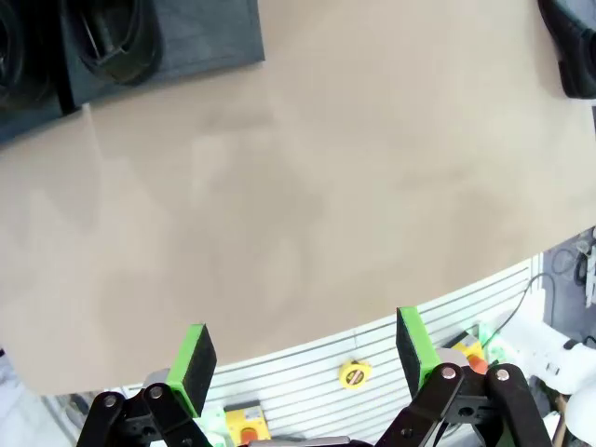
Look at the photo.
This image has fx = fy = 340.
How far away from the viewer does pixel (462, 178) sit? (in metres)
Depth: 0.408 metres.

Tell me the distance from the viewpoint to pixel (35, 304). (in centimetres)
Depth: 41.7 centimetres.

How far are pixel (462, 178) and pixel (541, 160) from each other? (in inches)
Looks like 5.9 inches.

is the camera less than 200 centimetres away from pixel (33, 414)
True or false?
true

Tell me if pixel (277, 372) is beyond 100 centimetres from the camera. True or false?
false

